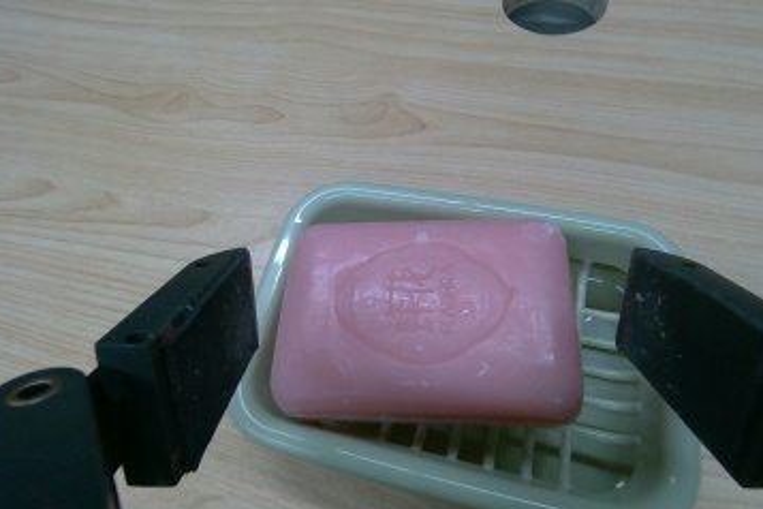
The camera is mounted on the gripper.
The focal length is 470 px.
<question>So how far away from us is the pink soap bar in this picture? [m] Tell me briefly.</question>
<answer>Somewhere near 0.115 metres.</answer>
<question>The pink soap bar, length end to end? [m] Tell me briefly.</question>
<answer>I make the pink soap bar about 0.075 metres.</answer>
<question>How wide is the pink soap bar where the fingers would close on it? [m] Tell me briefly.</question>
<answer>Something like 0.051 metres.</answer>
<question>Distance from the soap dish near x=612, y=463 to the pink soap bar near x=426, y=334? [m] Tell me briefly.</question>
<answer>About 0.058 metres apart.</answer>
